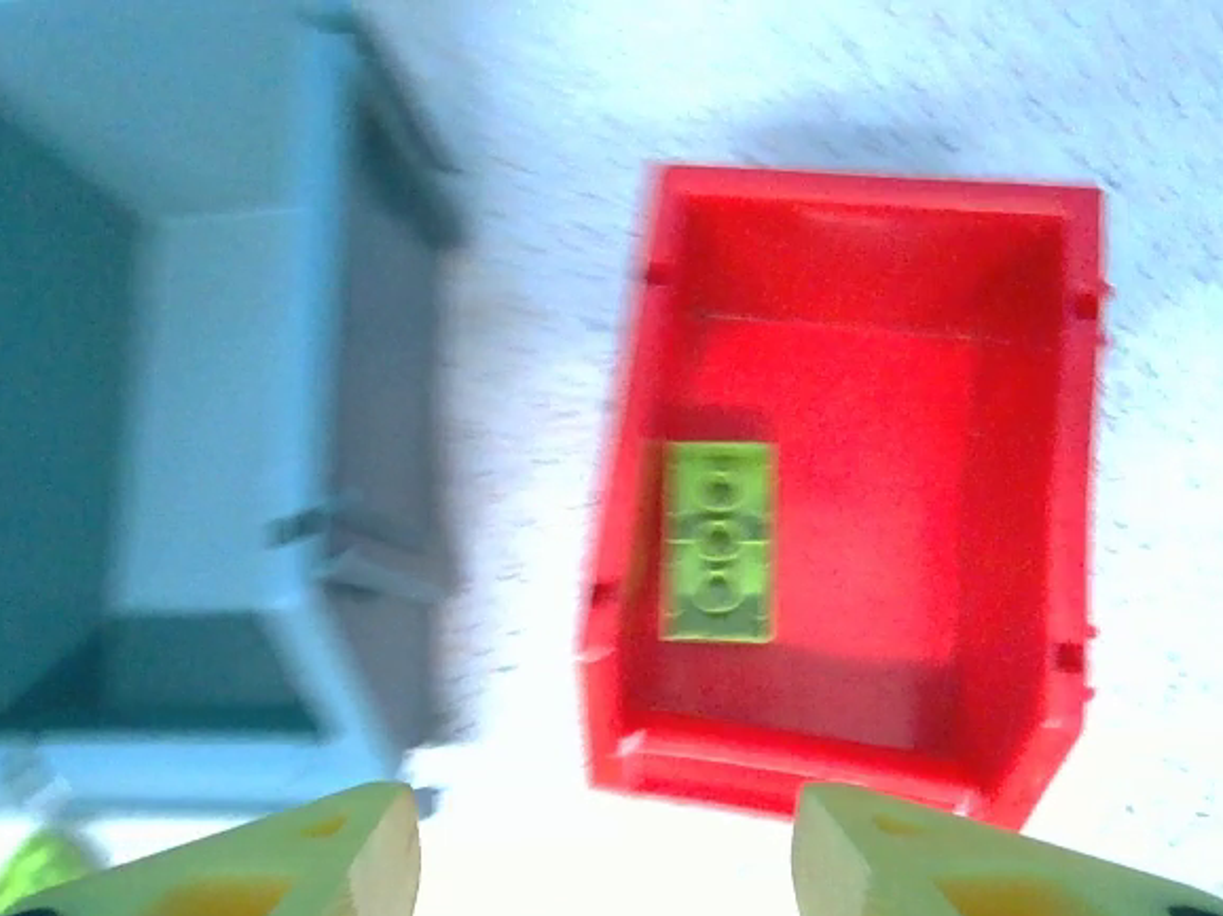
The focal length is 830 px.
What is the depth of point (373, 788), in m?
0.086
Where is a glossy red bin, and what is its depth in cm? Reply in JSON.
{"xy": [896, 333], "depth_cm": 29.2}
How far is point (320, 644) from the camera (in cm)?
19.8
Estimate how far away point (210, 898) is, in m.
0.071
